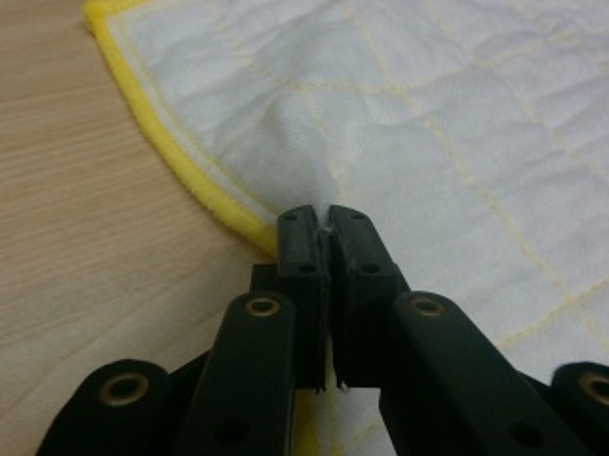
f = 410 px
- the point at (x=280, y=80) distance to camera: 15.1 centimetres
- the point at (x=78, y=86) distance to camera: 14.2 centimetres
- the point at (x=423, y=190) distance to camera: 14.0 centimetres
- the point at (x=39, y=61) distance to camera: 14.5 centimetres
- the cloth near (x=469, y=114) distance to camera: 16.1 centimetres
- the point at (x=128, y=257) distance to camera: 11.4 centimetres
